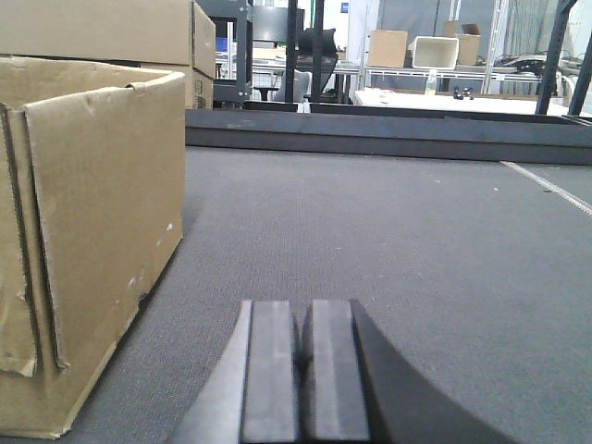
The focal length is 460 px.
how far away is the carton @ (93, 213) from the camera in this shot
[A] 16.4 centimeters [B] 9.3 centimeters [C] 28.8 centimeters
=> [C]
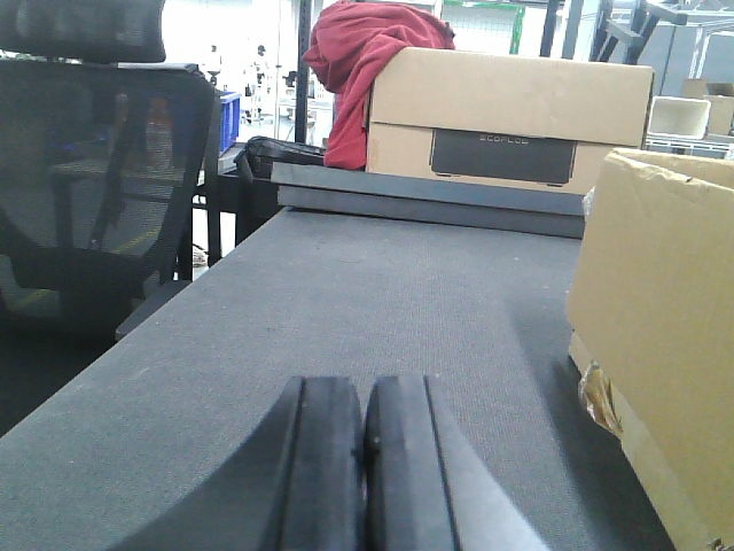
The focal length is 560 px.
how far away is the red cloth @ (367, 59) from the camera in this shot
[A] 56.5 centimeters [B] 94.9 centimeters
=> [B]
